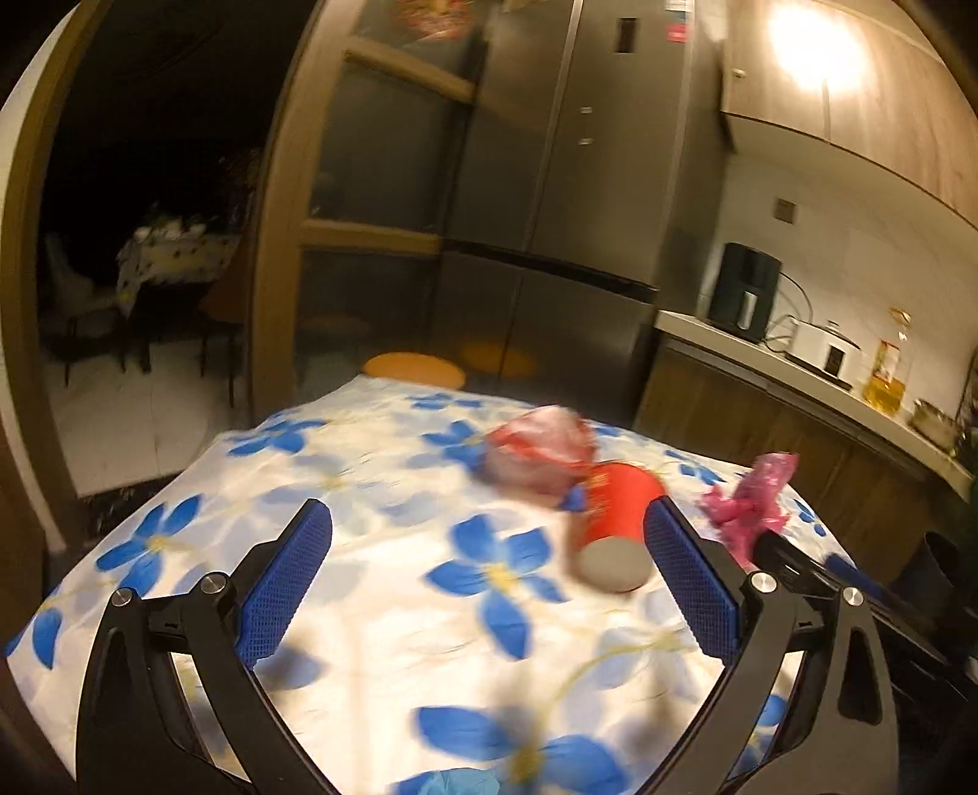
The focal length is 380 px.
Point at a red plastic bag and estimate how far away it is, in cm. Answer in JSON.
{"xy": [544, 451], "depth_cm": 29.6}
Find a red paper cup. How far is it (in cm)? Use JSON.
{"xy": [612, 556], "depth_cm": 21.2}
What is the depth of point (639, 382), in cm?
95.0
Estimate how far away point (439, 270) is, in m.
1.222
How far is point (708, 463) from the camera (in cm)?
50.9
